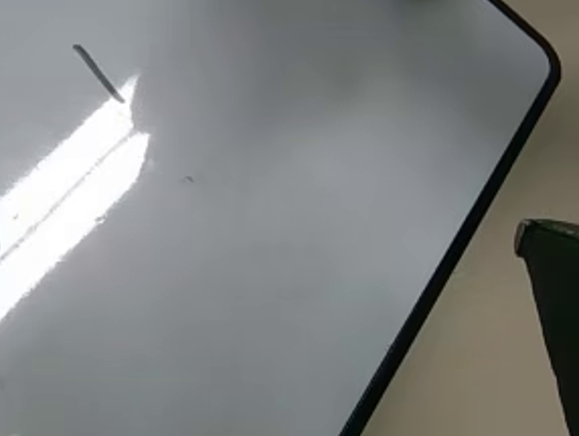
Prompt: What distance is pixel <351, 264> from the camera at?
Response: 24 cm.

Prompt: What distance is pixel <49, 9> from the camera at?
Response: 23 cm.

Prompt: What distance is pixel <264, 130> from the camera at?
Response: 24 cm.

Prompt: What distance is pixel <511, 92> from the camera at?
Response: 30 cm.

Prompt: What distance is pixel <533, 264> from the camera at?
Response: 11 cm.

Prompt: What distance is pixel <393, 193> from the camera at?
Response: 26 cm.

